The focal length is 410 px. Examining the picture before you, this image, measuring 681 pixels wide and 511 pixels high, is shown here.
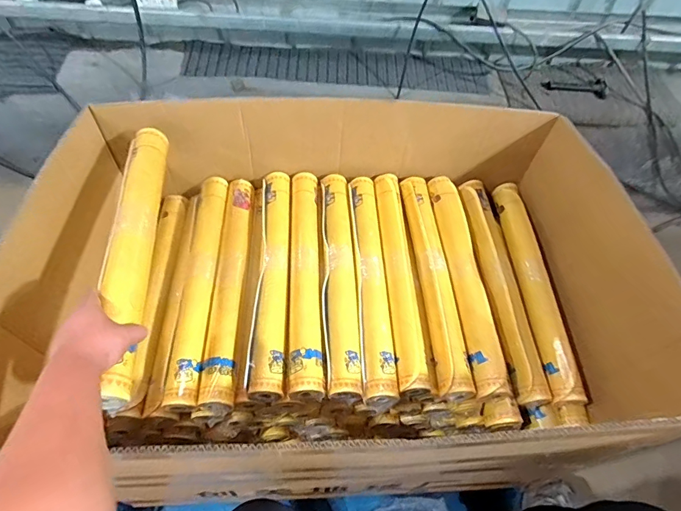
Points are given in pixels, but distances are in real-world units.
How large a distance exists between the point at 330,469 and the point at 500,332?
16.75 inches

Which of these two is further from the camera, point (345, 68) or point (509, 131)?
point (345, 68)

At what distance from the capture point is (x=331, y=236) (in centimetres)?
84.8

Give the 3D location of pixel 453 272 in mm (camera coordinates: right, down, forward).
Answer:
(224, 36, 823)

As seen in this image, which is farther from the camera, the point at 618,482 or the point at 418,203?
the point at 618,482

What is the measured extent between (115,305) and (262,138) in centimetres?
48.1

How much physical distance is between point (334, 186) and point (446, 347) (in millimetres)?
413

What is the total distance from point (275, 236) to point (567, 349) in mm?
602

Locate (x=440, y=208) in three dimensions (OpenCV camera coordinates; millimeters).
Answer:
(216, -100, 908)

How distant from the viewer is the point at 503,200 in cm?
94.6

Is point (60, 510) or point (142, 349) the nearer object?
point (60, 510)

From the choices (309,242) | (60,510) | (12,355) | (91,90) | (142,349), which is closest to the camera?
(60,510)

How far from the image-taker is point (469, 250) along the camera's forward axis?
0.849 metres

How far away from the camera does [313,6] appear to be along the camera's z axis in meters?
1.294

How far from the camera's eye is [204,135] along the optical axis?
2.763 feet

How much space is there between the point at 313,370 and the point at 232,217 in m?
0.373

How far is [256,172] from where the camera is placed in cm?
92.4

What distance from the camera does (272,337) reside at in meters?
0.708

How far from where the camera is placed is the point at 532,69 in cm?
130.1

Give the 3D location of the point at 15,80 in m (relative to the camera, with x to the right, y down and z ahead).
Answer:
(-0.968, -0.518, 1.239)

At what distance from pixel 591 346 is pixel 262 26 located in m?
1.176

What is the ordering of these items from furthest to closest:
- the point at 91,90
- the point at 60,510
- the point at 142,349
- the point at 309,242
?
the point at 91,90 > the point at 309,242 > the point at 142,349 > the point at 60,510

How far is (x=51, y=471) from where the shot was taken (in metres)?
0.292
